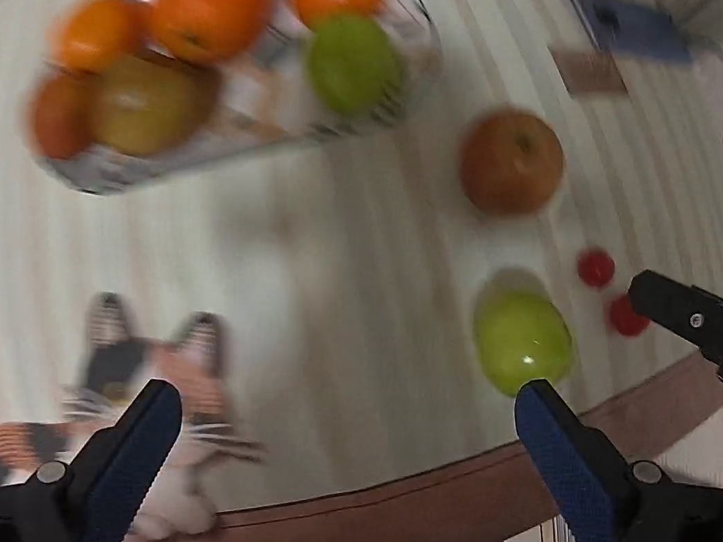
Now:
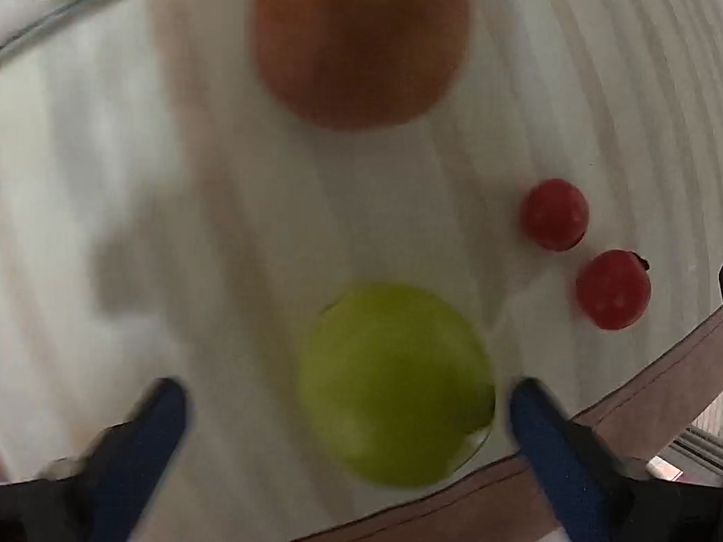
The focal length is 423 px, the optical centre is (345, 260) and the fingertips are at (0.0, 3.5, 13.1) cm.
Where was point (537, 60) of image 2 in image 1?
[588, 181]
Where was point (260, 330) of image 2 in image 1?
[447, 321]
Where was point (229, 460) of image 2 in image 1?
[417, 404]
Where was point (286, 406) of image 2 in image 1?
[456, 368]
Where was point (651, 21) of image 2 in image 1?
[659, 150]
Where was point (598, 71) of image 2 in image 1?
[623, 186]
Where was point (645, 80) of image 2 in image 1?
[653, 191]
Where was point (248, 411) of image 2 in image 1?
[434, 371]
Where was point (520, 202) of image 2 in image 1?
[577, 259]
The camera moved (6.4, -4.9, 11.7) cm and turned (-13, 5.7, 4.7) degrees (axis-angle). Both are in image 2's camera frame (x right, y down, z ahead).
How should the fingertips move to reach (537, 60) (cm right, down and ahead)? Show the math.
In image 1: (588, 181)
Lens distortion: too large to triangulate
Depth: about 14.4 cm
Right of the camera: about 7.7 cm
Down from the camera: about -8.1 cm
Offset = (right, down, depth) - fingertips = (7.7, -8.1, 14.4) - (0.0, 3.5, 13.1) = (7.7, -11.6, 1.3) cm
If I closed now, would that point be between the fingertips? no
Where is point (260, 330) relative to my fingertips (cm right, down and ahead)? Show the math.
In image 1: (447, 321)
Lens distortion: small
Corrected for the turn = (447, 321) rotated by (13, -5.7, -4.7) degrees = (404, 218)
Shift in x = 404 - 260 = 144 px
Pixels from centre = 404 - 345 = 59 px
Depth = (focal length * move right - pixels from centre * move ahead) / shift = (423 * 6.4 - 59 * 11.7) / 144 = (2707.2 - 690.3) / 144 = 2016.9 / 144 = 14.0 cm
Right of the camera = (x - centre x) * depth / focal length = (260 - 345) * 14.0 / 423 = -2.8 cm
Down from the camera = (y - centre y) * depth / focal length = (330 - 260) * 14.0 / 423 = 2.3 cm
Offset = (right, down, depth) - fingertips = (-2.8, 2.3, 14.0) - (0.0, 3.5, 13.1) = (-2.8, -1.2, 0.9) cm
If I closed now, would that point be between the fingertips? maybe
